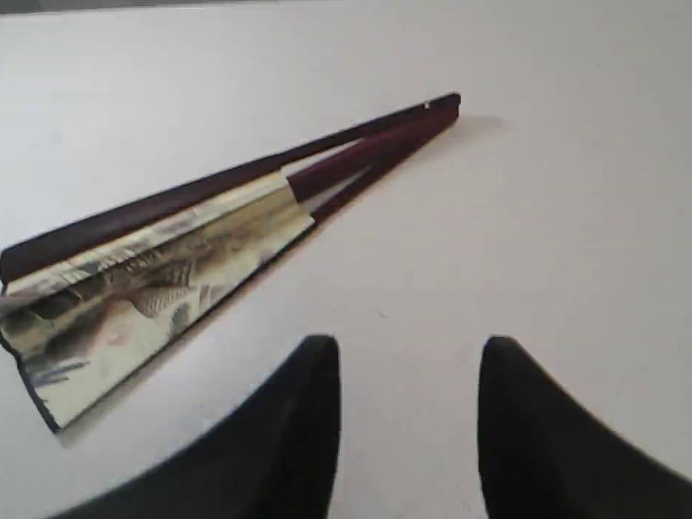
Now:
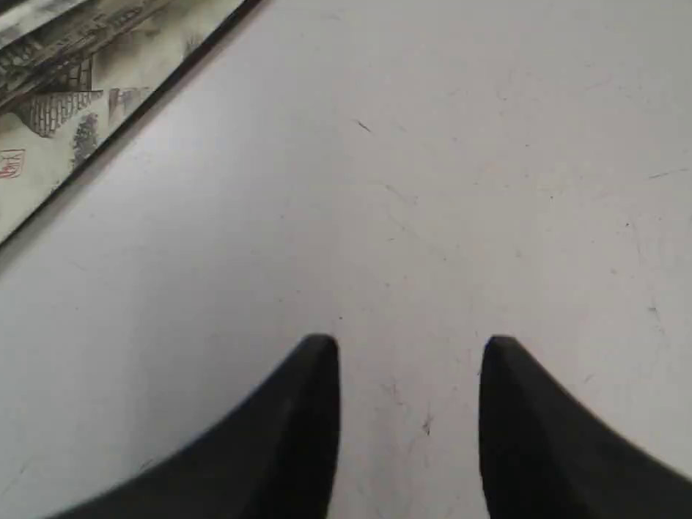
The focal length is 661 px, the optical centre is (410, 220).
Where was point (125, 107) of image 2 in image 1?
[212, 298]
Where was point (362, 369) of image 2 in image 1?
[369, 500]
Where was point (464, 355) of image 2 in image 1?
[447, 491]
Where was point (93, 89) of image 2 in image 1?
[189, 286]
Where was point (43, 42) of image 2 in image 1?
[162, 252]
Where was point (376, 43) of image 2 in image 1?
[392, 262]
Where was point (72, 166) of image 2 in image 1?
[168, 338]
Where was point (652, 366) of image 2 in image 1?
hidden
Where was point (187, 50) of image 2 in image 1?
[261, 261]
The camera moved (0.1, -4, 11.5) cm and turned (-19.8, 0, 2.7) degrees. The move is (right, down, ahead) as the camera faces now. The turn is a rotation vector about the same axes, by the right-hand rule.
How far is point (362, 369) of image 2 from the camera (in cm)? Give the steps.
Same point in image 1: (369, 500)
Lens distortion: small
Corrected for the turn = (369, 500) rotated by (19.8, 0, -2.7) degrees = (379, 258)
Disparity in y = 258 − 369 = -111 px
Pixels from centre = 258 − 220 = 38 px
Depth = (focal length × move down − pixels from centre × move ahead) ÷ disparity = (661 × (-4) − 38 × 11.5) ÷ (-111) = (-2644 − 437) ÷ (-111) = -3081 ÷ (-111) = 27.8 cm
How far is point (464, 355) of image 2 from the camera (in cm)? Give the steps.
Same point in image 1: (447, 491)
Lens distortion: small
Corrected for the turn = (447, 491) rotated by (19.8, 0, -2.7) degrees = (451, 247)
Disparity in y = 247 − 355 = -108 px
Pixels from centre = 247 − 220 = 27 px
Depth = (focal length × move down − pixels from centre × move ahead) ÷ disparity = (661 × (-4) − 27 × 11.5) ÷ (-108) = (-2644 − 310.5) ÷ (-108) = -2954.5 ÷ (-108) = 27.4 cm
